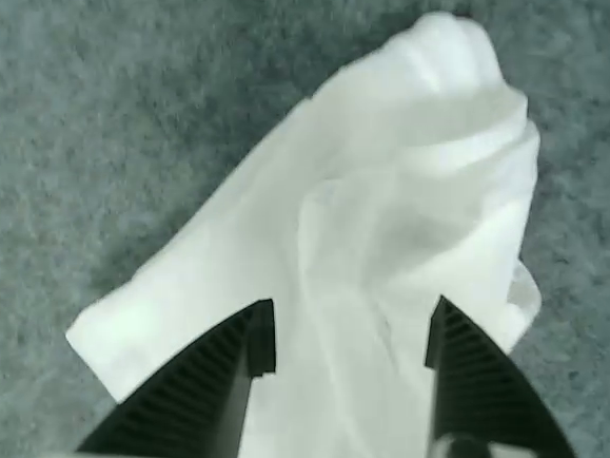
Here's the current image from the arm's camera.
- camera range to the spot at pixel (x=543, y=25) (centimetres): 17.3
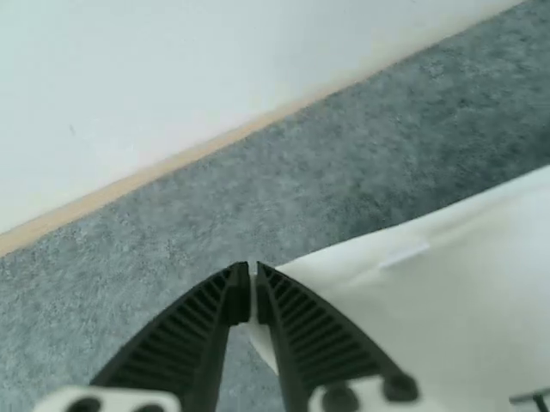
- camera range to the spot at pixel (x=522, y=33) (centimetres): 23.0
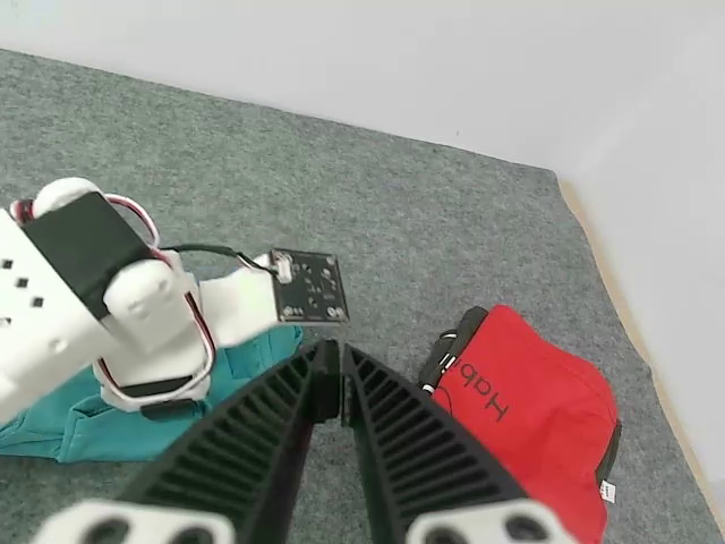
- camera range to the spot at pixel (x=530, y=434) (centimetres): 38.7
